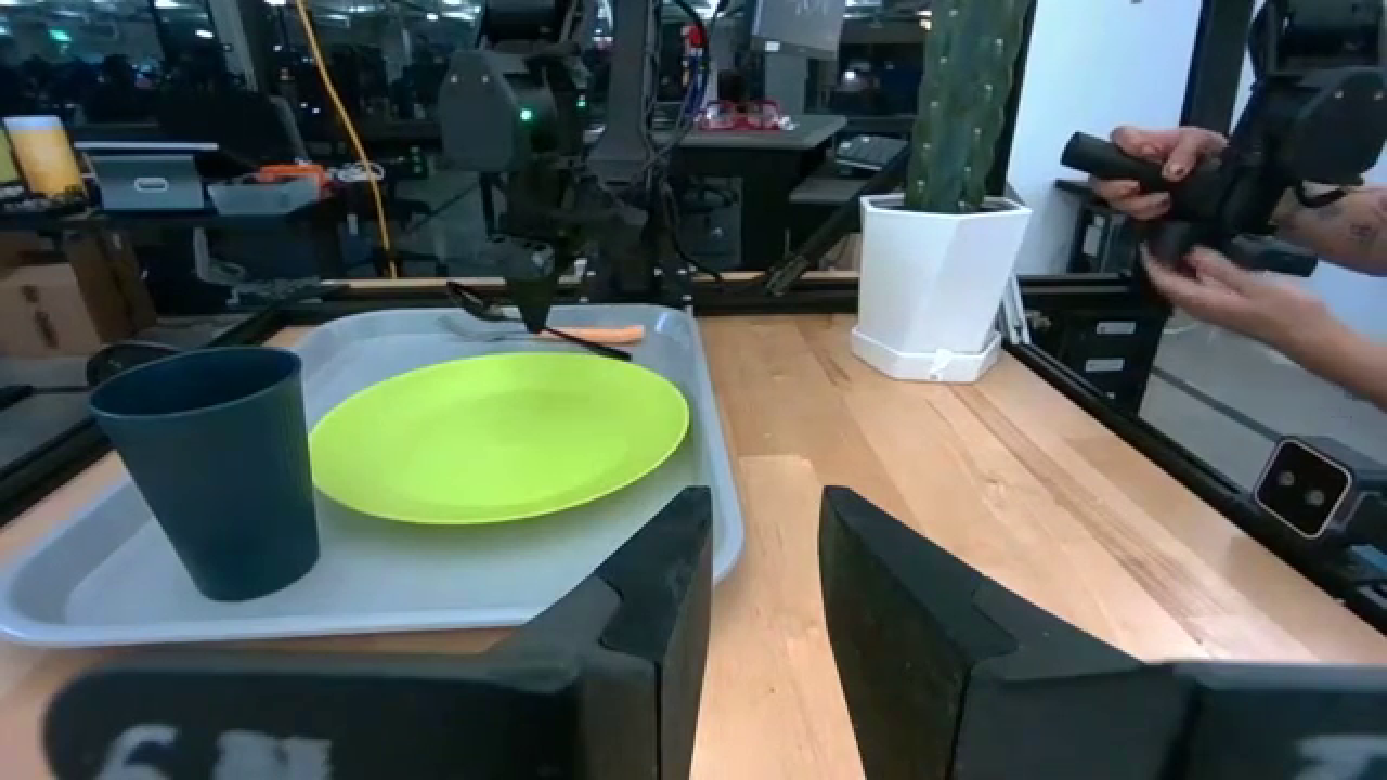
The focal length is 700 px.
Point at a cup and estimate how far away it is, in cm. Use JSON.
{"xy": [200, 412], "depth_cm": 28.4}
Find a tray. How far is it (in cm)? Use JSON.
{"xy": [402, 577], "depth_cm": 35.2}
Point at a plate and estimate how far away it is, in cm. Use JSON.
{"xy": [499, 436], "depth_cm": 48.5}
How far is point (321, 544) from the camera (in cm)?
37.5
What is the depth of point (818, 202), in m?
1.05
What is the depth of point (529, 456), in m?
0.46
